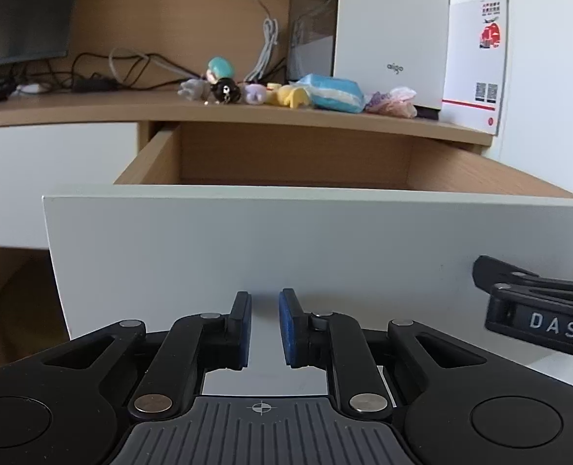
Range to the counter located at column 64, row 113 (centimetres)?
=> 34.3 centimetres.
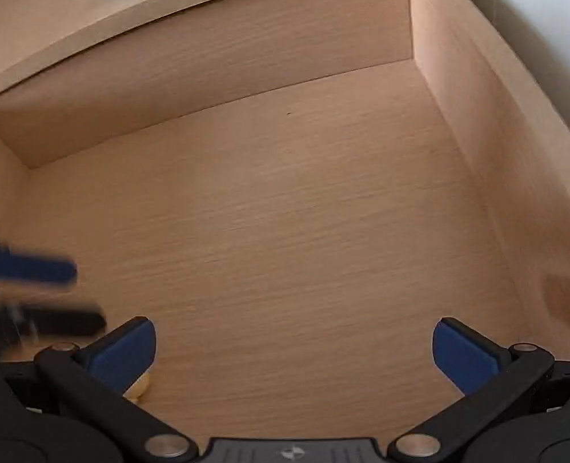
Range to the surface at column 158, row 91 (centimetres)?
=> 32.4 centimetres.
